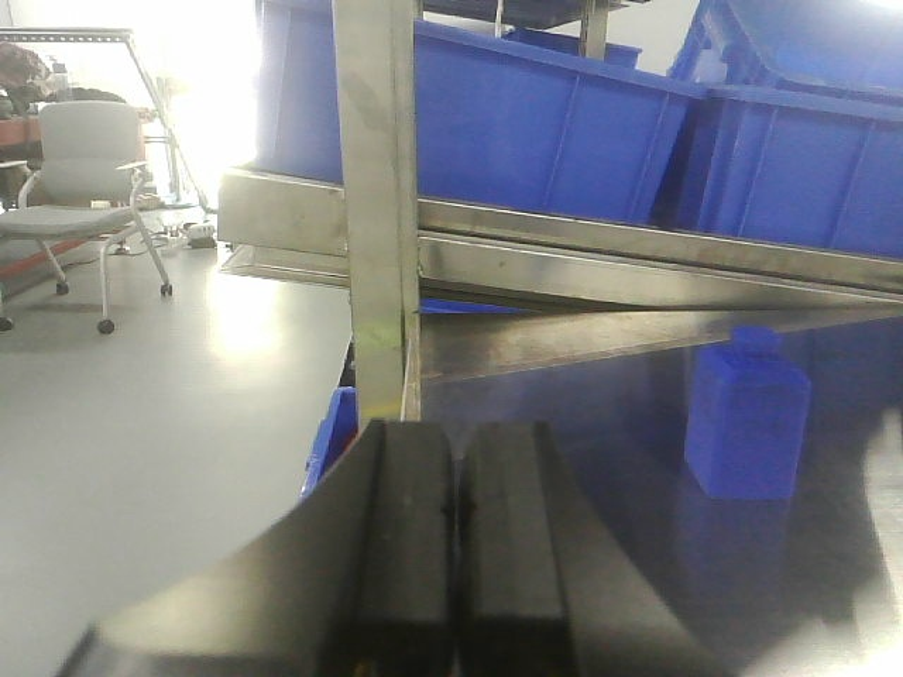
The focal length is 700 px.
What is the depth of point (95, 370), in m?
2.358
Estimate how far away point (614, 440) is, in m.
0.428
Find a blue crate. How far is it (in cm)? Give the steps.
Location: (792, 168)
Opposite edges: (788, 243), (807, 95)
Span in the image = sqrt((807 - 788)^2 + (243 - 95)^2) = 149 px
True span ≈ 14.8 cm
Distance = focal length * true span / span in the image = 700 * 14.8 / 149 = 69.5 cm
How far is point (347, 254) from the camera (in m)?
0.632
